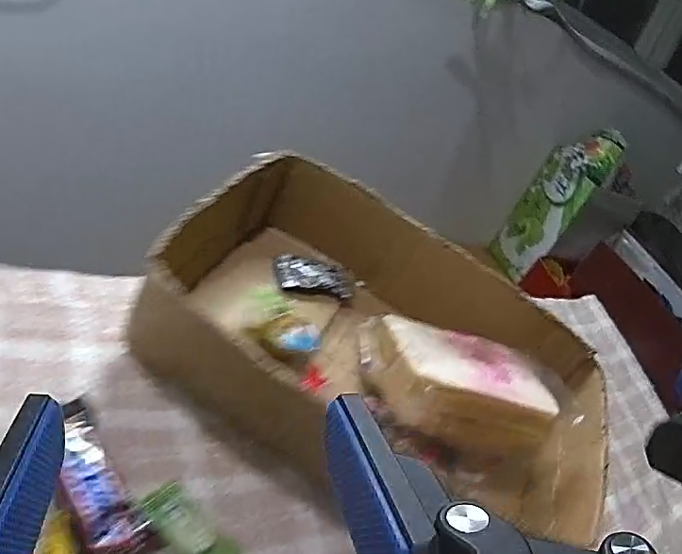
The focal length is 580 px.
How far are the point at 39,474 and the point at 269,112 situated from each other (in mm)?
664

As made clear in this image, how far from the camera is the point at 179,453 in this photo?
249mm

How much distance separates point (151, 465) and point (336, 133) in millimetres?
602

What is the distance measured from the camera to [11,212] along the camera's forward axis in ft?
2.161

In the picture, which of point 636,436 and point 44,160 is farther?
point 44,160

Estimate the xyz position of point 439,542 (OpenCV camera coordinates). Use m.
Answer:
(0.016, 0.039, 0.079)

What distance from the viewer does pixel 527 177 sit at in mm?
985

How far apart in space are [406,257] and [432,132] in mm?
499

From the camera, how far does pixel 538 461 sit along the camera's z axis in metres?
0.340

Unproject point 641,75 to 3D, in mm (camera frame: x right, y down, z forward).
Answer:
(570, -345, 914)

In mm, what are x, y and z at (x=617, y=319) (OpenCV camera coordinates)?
(456, 70, 869)

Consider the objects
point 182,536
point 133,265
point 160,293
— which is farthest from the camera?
point 133,265

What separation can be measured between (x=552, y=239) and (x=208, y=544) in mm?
869

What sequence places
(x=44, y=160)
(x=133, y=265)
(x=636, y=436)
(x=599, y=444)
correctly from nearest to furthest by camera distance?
1. (x=599, y=444)
2. (x=636, y=436)
3. (x=44, y=160)
4. (x=133, y=265)

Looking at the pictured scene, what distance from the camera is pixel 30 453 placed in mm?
86

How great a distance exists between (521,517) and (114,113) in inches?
23.21

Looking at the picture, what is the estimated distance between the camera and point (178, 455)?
24.9 centimetres

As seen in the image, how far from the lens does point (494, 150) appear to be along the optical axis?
2.966 ft

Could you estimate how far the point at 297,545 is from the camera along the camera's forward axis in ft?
0.801

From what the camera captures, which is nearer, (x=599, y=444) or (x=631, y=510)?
(x=599, y=444)

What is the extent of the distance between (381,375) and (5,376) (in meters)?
0.186

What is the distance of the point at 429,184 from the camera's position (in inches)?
35.57

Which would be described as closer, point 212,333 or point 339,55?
point 212,333
